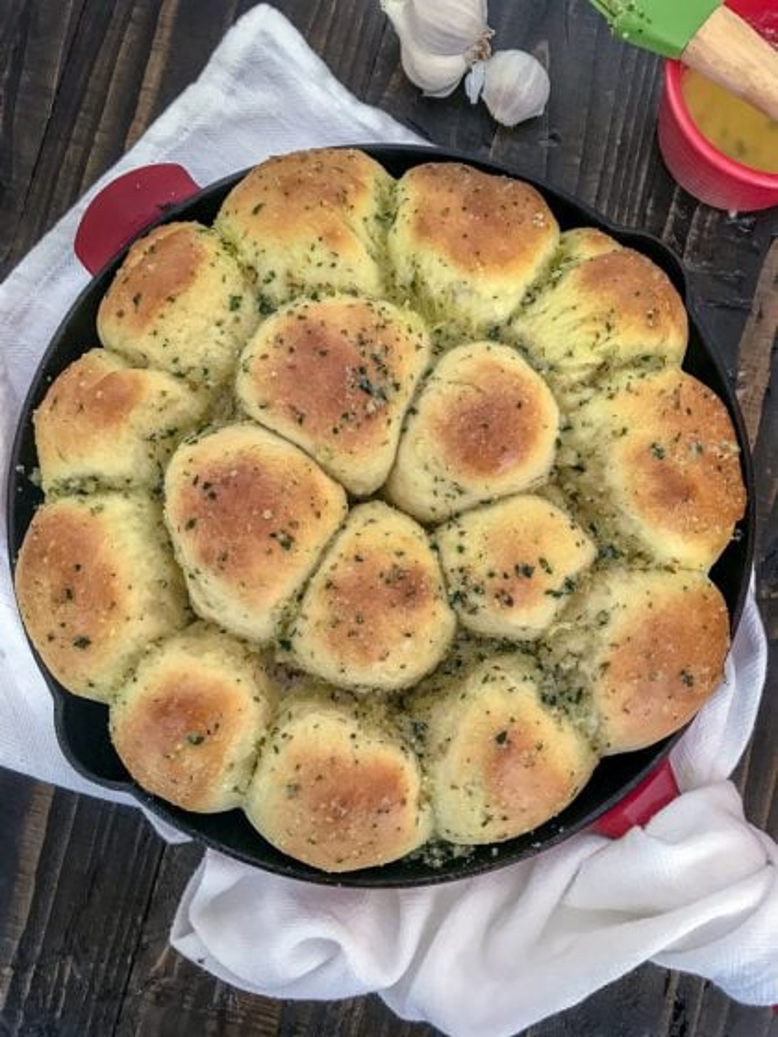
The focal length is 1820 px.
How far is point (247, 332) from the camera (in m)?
0.723
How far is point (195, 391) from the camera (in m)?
0.721
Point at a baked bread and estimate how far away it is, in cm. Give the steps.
Location: (334, 493)
Endpoints: (28, 632), (712, 399)
Apparent size = √((712 − 28)² + (632 − 399)²) = 723 px
Real size ≈ 28.0 cm
Depth = focal length × real size / apparent size = 1820 × 28.0 / 723 = 70.5 cm
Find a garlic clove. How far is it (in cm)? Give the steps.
Location: (514, 86)
Endpoints: (506, 50), (523, 121)
Apparent size = √((523 − 506)² + (121 − 50)²) = 73 px
Real size ≈ 3.4 cm
Depth = focal length × real size / apparent size = 1820 × 3.4 / 73 = 84.8 cm
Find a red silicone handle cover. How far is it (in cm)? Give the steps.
Location: (128, 210)
Endpoints: (76, 252), (182, 167)
Apparent size = √((182 − 76)² + (252 − 167)²) = 136 px
Real size ≈ 6.0 cm
Depth = focal length × real size / apparent size = 1820 × 6.0 / 136 = 80.3 cm
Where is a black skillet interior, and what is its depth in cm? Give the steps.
Location: (236, 824)
Endpoints: (108, 786), (697, 319)
Apparent size = √((697 − 108)² + (786 − 319)²) = 752 px
Real size ≈ 31.3 cm
Depth = focal length × real size / apparent size = 1820 × 31.3 / 752 = 75.8 cm
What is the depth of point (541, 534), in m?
0.691
